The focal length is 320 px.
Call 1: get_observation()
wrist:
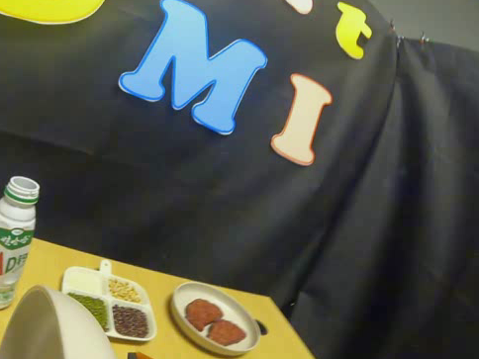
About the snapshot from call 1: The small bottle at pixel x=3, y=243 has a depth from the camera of 25.8cm.
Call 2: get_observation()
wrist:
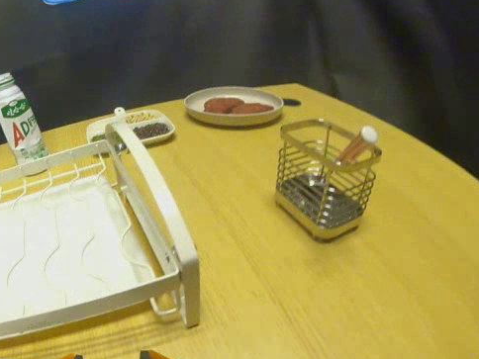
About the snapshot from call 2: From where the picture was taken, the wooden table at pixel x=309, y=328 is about 23.2cm away.
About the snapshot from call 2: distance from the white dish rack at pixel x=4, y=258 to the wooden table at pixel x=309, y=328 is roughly 31.4cm
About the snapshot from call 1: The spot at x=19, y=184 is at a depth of 27.9cm.
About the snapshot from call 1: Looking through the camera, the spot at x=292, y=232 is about 105.4cm away.
